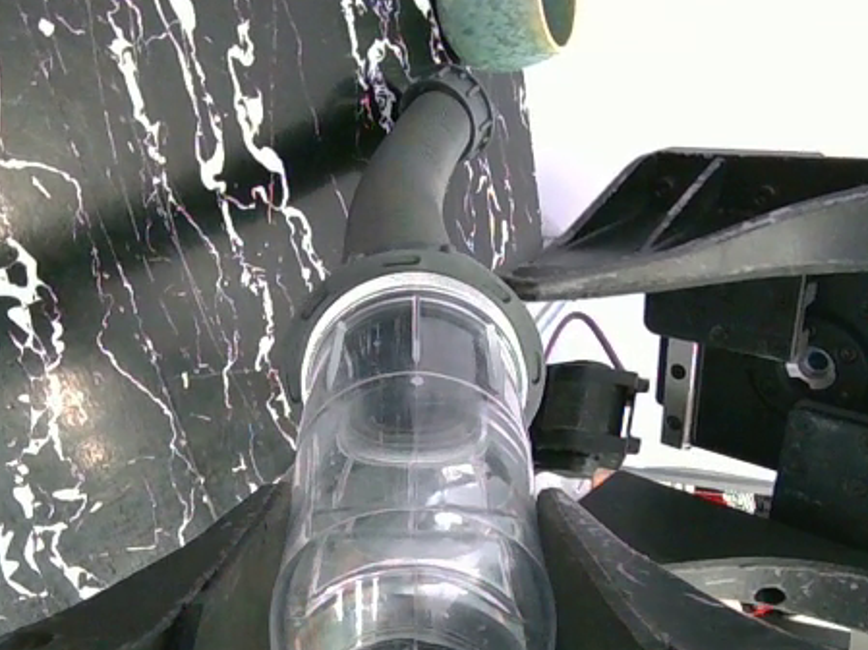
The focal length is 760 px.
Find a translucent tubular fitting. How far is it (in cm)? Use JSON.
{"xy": [410, 604], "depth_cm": 10.7}
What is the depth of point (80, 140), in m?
0.323
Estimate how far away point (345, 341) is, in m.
0.165
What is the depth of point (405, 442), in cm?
13.2
